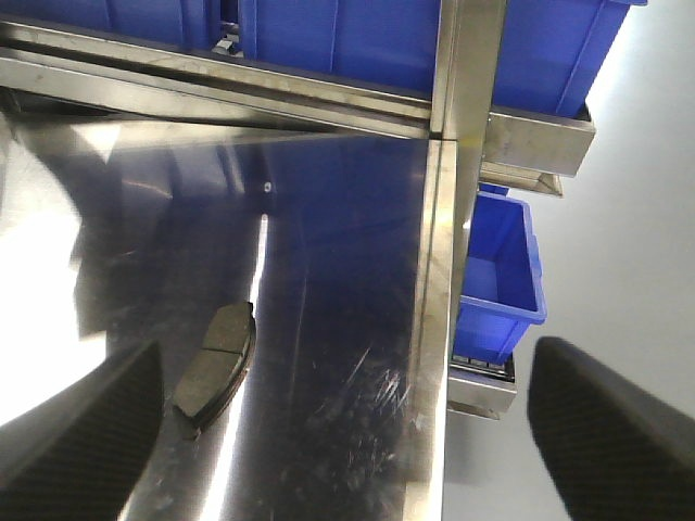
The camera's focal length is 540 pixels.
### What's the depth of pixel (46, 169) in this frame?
0.599 metres.

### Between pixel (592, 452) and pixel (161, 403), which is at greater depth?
Pixel (161, 403).

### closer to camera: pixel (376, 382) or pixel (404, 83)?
Pixel (376, 382).

